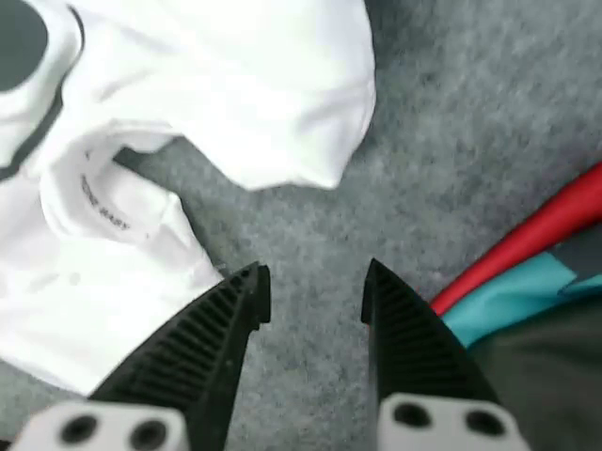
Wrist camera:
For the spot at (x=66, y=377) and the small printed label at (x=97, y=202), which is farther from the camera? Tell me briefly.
the spot at (x=66, y=377)

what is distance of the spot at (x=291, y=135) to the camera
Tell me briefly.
Close to 148 mm.

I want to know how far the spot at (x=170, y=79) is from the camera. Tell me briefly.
Roughly 155 mm from the viewpoint.

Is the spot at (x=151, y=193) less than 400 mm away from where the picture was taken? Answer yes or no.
yes

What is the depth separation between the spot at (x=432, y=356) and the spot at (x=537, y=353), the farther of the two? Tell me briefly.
Approximately 68 mm.

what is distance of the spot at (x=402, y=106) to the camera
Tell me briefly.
That's 157 mm.

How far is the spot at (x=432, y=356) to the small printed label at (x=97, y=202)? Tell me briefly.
Looks like 145 mm.

